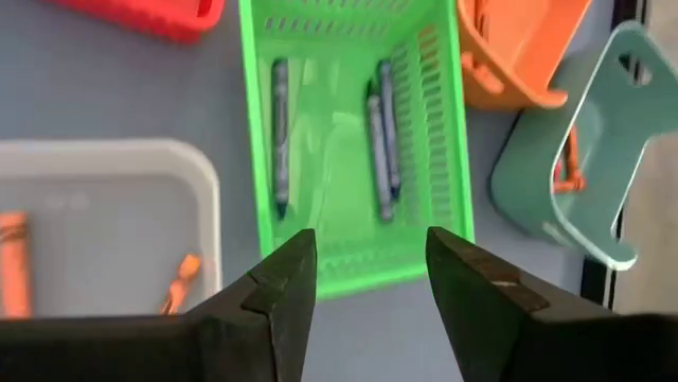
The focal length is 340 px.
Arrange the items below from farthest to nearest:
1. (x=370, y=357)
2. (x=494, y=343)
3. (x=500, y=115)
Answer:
(x=500, y=115)
(x=370, y=357)
(x=494, y=343)

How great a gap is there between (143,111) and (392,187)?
0.149 meters

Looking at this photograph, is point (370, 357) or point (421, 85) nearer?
point (421, 85)

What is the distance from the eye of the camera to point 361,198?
8.69 inches

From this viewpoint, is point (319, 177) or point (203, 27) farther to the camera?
point (319, 177)

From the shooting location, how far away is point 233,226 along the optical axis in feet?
0.639

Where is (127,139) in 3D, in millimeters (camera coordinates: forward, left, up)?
(176, 107, 26)

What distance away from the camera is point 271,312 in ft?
0.195

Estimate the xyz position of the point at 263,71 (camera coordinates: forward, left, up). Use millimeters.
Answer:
(198, 42, 69)

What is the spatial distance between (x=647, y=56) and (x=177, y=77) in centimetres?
32.0

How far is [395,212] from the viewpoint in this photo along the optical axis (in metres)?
0.226

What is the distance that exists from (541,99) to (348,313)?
17.5 cm

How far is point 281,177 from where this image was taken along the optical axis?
0.646 feet

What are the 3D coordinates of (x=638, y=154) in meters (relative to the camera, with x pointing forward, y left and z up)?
(0.269, -0.238, 0.029)

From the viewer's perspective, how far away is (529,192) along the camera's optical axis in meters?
0.218

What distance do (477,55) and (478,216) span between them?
119 millimetres

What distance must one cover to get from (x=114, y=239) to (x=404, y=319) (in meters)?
0.181

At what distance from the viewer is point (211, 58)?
19.1 centimetres

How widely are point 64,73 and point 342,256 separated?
167mm

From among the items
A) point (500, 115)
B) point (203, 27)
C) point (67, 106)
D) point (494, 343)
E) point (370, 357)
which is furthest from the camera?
point (500, 115)

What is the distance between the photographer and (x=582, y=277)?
11.79 inches

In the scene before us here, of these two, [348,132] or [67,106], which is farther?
[348,132]

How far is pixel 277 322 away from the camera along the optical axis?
62mm
